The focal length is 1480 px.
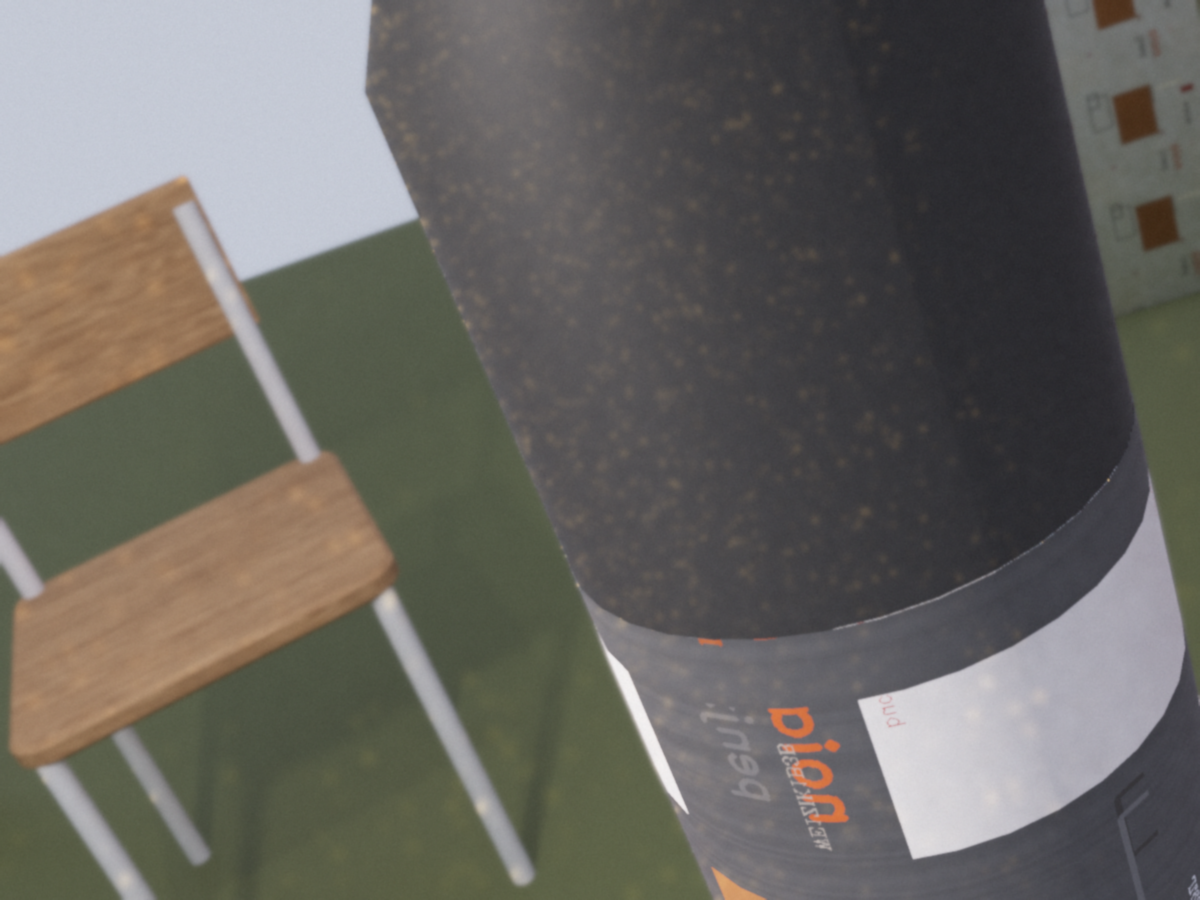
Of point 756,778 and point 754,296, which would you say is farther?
point 756,778

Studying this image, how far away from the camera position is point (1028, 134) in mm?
177

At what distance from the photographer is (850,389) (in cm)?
17.5

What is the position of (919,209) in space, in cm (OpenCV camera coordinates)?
(3.6, -2.7, 16.9)

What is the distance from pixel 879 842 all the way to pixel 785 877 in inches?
0.74

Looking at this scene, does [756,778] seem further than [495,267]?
Yes

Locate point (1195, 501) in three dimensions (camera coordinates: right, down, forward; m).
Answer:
(0.787, 0.068, 1.962)

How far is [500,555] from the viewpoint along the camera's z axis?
251.1 cm

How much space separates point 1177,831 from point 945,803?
0.04 meters

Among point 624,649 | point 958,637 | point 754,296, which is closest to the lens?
point 754,296

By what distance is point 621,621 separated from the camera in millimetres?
211

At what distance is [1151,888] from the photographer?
0.721 feet

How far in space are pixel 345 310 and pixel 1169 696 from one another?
3919mm

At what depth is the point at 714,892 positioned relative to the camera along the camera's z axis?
0.25 meters

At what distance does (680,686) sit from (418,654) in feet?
4.76

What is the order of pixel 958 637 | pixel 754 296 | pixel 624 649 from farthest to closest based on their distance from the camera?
pixel 624 649 → pixel 958 637 → pixel 754 296

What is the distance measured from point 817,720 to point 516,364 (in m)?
0.06

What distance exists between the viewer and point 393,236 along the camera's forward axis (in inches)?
178.02

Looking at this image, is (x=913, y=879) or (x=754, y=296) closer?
(x=754, y=296)

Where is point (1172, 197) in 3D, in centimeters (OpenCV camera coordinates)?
(91.5, -40.4, 237.3)

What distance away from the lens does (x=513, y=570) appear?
2.45m

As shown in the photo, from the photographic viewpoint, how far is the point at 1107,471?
19.8 cm

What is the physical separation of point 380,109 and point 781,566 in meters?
0.08
